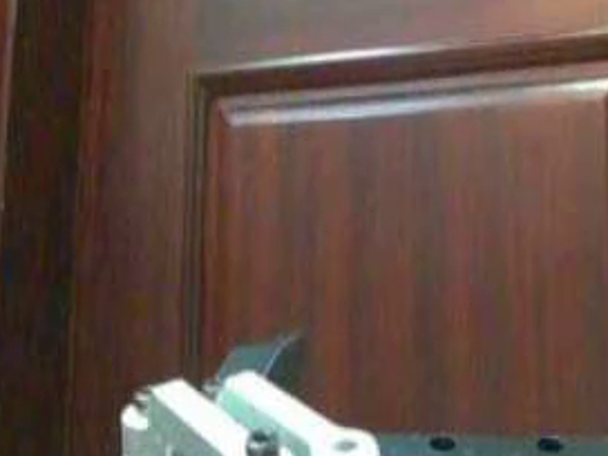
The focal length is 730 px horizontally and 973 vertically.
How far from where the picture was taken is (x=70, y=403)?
2.478 feet

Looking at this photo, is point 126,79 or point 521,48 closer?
point 521,48

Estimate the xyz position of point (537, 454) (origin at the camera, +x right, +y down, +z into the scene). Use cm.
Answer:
(4.5, 3.3, 13.8)

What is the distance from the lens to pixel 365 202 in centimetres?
67.5

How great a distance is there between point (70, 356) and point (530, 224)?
0.45 metres

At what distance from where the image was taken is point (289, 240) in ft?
2.29

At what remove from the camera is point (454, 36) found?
0.65 meters

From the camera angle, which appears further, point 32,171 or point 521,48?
point 32,171

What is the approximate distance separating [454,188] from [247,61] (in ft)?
0.75

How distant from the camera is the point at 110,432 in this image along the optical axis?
74.3 centimetres

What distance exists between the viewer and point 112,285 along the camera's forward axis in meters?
0.75

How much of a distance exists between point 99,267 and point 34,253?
0.06 metres

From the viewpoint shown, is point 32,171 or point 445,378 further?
point 32,171

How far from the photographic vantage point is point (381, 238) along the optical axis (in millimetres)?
667

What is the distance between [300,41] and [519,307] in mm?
281

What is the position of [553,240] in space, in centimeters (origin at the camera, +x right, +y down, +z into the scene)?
(21.7, 0.9, 61.2)

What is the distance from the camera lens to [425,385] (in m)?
0.65

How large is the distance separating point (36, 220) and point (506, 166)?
43.1cm

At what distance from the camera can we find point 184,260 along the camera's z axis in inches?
28.83

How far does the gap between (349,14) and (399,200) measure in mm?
144

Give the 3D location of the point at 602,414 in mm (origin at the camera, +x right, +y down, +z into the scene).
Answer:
(249, 118, 590)
